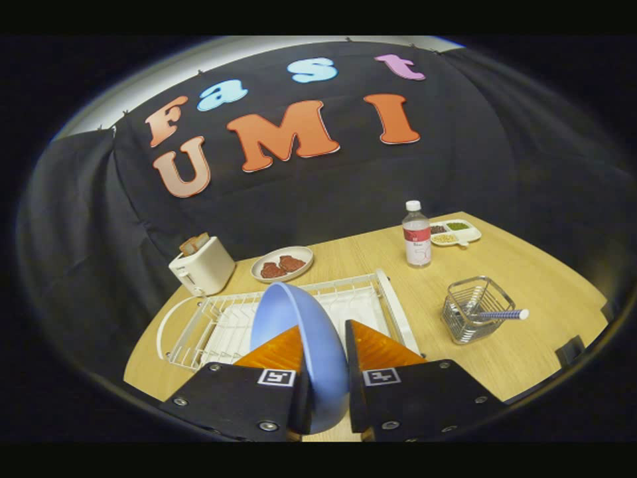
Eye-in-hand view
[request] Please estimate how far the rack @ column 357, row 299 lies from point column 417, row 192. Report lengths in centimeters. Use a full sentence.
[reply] The Euclidean distance from the rack @ column 357, row 299 to point column 417, row 192 measures 52.7 centimetres.
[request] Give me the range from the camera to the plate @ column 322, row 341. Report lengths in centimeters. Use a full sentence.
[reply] The image puts the plate @ column 322, row 341 at a depth of 10.5 centimetres.
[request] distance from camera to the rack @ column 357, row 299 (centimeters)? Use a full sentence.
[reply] The distance between the lens and the rack @ column 357, row 299 is 41.9 centimetres.
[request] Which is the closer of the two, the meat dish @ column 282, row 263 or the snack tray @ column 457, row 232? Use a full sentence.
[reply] Of the meat dish @ column 282, row 263 and the snack tray @ column 457, row 232, nearest the camera position is the snack tray.
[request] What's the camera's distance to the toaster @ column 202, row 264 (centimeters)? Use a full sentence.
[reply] The distance from the camera to the toaster @ column 202, row 264 is 54.9 centimetres.
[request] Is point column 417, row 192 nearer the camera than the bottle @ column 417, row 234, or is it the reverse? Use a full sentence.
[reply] Comparing how far point column 417, row 192 and the bottle @ column 417, row 234 are from the camera, the nearer is the bottle @ column 417, row 234.
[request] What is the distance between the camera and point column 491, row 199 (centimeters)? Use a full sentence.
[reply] By my estimate, point column 491, row 199 is 67.6 centimetres from the camera.
